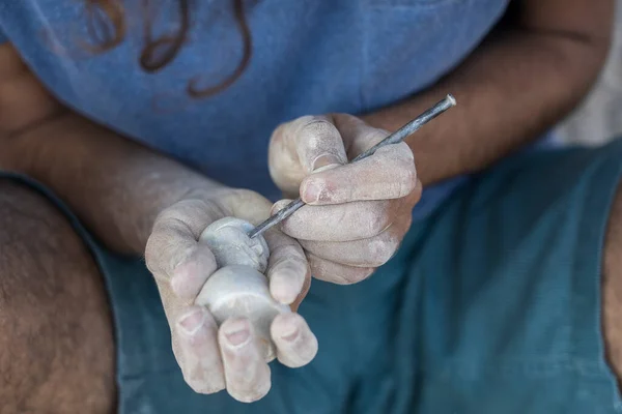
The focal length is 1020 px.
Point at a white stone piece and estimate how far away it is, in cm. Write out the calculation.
Pixel: (241, 279)
Edges: (222, 218), (266, 360)
Apparent size = √((266 − 222)² + (360 − 218)²) = 149 px
Physical size ≈ 7.4 cm
Distance from the camera = focal length × physical size ÷ apparent size = 1020 × 7.4 ÷ 149 = 50.7 cm
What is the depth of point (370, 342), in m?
0.68
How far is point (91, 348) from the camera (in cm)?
61.7
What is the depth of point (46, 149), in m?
0.72
